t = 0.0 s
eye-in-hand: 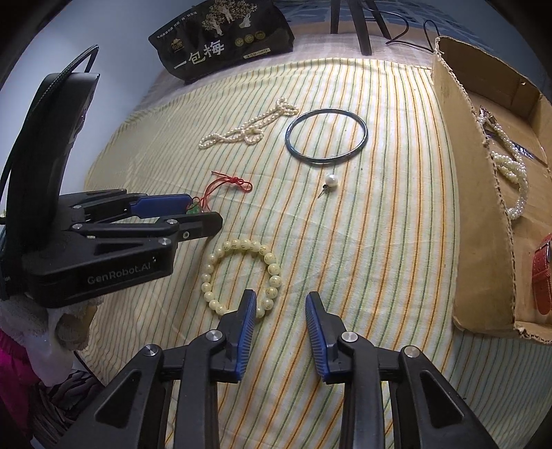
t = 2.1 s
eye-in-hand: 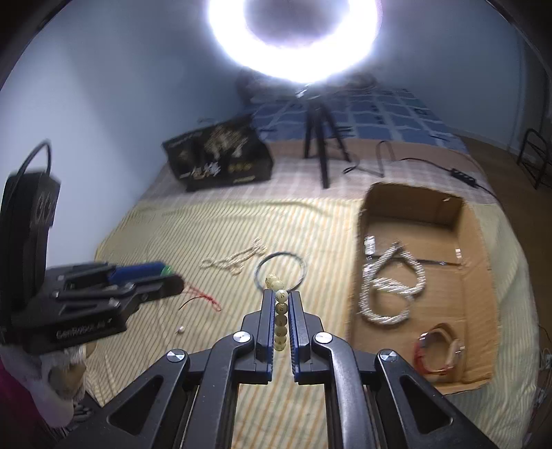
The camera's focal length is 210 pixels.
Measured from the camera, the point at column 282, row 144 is 56 cm away.
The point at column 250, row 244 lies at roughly 34 cm from the camera.
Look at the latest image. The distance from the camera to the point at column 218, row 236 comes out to 37 cm.
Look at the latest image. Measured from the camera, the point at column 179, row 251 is 37 cm away.
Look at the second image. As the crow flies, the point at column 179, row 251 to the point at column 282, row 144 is 40 cm.
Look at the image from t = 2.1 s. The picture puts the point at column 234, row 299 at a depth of 28 cm.
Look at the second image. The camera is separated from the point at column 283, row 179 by 44 cm.
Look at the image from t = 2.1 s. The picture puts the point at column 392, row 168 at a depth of 40 cm.
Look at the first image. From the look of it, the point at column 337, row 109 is 17 cm from the camera.
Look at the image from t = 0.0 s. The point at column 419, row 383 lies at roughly 5 cm from the camera.
